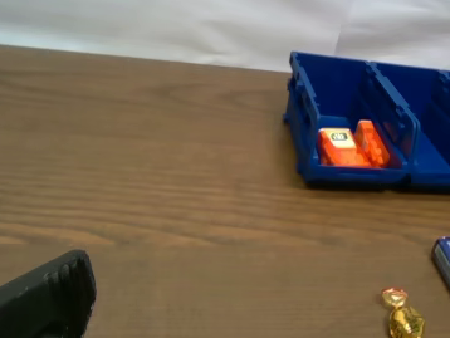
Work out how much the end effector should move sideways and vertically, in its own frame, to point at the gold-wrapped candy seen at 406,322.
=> right by 7.7 cm, down by 16.6 cm
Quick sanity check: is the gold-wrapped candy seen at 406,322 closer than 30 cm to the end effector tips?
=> yes
